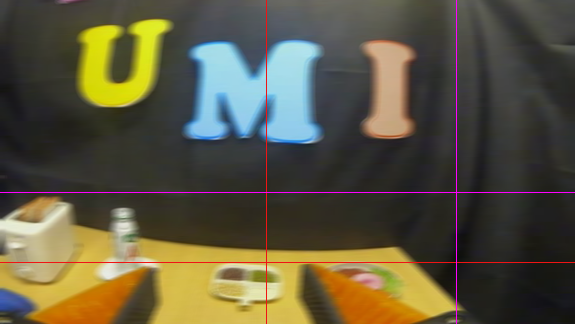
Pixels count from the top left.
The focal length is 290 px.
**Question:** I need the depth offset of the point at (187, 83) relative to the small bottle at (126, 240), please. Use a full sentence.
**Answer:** Measured from the camera, the point at (187, 83) sits behind the small bottle at (126, 240) by 17.7cm.

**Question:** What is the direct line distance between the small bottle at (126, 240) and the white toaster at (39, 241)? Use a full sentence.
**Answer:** The actual distance between the small bottle at (126, 240) and the white toaster at (39, 241) is close to 20.1cm.

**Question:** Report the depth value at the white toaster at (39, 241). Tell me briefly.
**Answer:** The depth of the white toaster at (39, 241) is 42.9cm.

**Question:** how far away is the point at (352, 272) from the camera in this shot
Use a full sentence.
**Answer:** The point at (352, 272) has a depth from the camera of 68.8cm.

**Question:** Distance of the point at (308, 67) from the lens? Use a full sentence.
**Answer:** The distance from the camera to the point at (308, 67) is 73.1cm.

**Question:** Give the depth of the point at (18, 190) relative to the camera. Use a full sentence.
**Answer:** Along the camera's viewing axis, the point at (18, 190) is 74.2cm out.

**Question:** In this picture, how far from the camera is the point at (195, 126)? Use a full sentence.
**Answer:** Along the camera's viewing axis, the point at (195, 126) is 74.0cm out.

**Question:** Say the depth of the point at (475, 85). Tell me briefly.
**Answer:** From the lens, the point at (475, 85) is about 73.0cm away.

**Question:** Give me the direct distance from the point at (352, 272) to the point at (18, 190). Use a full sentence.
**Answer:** Going straight from the point at (352, 272) to the point at (18, 190) covers 116.7cm.

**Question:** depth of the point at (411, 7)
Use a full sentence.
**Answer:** The z-distance from the camera to the point at (411, 7) is 72.2cm.

